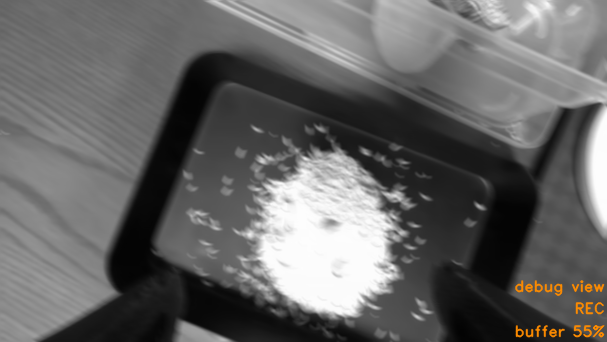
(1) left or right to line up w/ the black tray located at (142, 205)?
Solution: left
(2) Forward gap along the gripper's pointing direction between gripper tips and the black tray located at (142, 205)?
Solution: 12.0 cm
